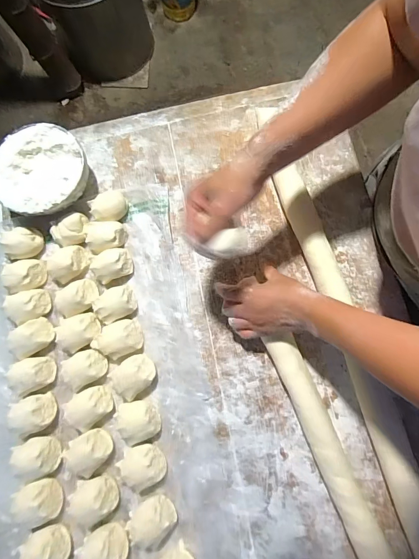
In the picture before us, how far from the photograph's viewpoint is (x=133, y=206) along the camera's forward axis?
55.2cm

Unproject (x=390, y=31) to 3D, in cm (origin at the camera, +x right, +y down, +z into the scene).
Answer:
(18.1, -24.9, 28.2)

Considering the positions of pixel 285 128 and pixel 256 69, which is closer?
pixel 285 128

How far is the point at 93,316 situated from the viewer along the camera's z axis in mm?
535

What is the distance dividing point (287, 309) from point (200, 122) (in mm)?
355

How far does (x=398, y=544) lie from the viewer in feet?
1.65

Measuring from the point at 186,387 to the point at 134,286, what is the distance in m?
0.17

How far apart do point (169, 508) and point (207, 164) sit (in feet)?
1.67

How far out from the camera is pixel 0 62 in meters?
1.44

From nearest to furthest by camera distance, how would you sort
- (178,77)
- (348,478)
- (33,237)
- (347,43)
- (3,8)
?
(347,43)
(348,478)
(33,237)
(3,8)
(178,77)

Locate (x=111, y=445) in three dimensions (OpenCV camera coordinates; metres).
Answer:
(-0.137, 0.224, 0.524)

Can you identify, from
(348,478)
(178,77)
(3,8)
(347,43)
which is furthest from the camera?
(178,77)

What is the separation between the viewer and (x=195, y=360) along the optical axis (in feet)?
1.75

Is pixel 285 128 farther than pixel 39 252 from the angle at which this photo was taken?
No

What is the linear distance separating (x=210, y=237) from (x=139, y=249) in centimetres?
21.7

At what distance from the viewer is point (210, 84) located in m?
1.53

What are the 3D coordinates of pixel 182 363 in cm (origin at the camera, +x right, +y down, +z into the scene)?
(-3.9, 11.8, 53.4)

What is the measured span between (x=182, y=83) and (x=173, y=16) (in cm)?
30.8

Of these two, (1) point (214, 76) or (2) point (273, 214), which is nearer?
(2) point (273, 214)

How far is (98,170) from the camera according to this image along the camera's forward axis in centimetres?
56.2

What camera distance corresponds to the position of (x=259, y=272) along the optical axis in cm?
52.6

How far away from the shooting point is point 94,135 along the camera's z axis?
22.31 inches

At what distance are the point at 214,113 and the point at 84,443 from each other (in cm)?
54.7
